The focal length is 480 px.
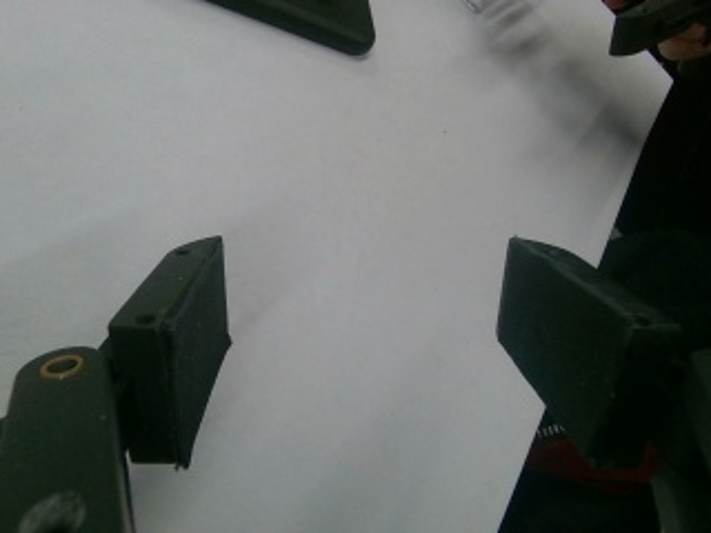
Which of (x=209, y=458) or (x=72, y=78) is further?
(x=72, y=78)

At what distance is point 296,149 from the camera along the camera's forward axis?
19.7 cm

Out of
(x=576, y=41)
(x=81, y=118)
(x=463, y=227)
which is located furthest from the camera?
(x=576, y=41)

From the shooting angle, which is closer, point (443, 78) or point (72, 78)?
point (72, 78)

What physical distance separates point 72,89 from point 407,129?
0.493ft

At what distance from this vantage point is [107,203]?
145 mm

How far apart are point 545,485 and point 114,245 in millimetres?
201

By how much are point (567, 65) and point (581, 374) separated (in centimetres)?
36.9

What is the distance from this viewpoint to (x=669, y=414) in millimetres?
75

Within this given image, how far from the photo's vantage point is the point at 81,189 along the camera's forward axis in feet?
0.47

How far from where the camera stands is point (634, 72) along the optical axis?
45.4 cm

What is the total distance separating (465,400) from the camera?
0.19 metres

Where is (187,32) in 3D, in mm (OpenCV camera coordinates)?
(-69, -96, 192)

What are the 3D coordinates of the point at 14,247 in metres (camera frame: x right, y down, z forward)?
(-0.095, -0.005, 0.126)

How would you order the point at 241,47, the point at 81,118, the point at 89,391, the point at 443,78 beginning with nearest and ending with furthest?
1. the point at 89,391
2. the point at 81,118
3. the point at 241,47
4. the point at 443,78

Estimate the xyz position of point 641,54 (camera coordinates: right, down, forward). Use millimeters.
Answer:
(271, -203, 481)

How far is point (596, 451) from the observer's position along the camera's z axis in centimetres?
8.1

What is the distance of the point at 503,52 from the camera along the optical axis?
33.6 centimetres

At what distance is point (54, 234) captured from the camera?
13.3 centimetres

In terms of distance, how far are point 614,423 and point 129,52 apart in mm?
188

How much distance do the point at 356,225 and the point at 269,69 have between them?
8.0cm

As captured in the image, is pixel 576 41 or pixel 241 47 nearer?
pixel 241 47
